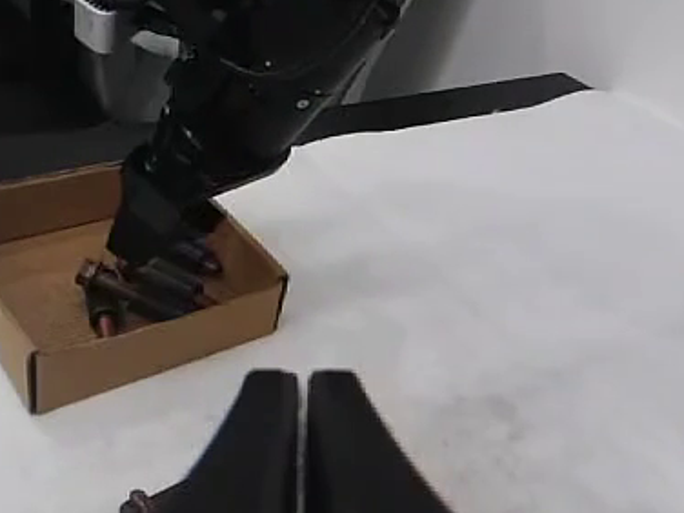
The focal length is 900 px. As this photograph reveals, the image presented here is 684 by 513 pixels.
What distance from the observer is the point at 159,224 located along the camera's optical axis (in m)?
0.449

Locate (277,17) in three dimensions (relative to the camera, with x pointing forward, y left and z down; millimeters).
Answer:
(367, 27, -99)

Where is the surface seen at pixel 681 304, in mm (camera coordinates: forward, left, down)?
(616, -224, 31)

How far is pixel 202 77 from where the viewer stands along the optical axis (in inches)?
15.46

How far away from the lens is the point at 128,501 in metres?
0.396

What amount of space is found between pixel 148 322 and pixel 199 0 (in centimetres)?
20.0

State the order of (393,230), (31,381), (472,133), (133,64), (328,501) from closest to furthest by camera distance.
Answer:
(328,501), (31,381), (393,230), (472,133), (133,64)

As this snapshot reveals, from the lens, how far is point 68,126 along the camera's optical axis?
2049 mm

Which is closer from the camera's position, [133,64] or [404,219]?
[404,219]

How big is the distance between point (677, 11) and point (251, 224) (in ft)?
1.663

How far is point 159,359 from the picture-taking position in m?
0.470

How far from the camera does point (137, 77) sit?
190.2 cm

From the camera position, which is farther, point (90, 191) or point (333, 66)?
point (90, 191)

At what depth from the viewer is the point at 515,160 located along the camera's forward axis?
0.761m

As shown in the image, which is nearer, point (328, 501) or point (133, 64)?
point (328, 501)

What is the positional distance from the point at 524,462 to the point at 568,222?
264 millimetres

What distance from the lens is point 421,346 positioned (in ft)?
1.749

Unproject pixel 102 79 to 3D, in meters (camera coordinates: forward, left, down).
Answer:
(2.051, 0.558, -0.414)

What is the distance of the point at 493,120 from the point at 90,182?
404 millimetres

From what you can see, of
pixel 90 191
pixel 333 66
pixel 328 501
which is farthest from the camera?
pixel 90 191

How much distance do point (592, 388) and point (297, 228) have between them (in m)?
0.217

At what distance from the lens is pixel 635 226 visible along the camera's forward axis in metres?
0.699

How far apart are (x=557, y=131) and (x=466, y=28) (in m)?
0.305
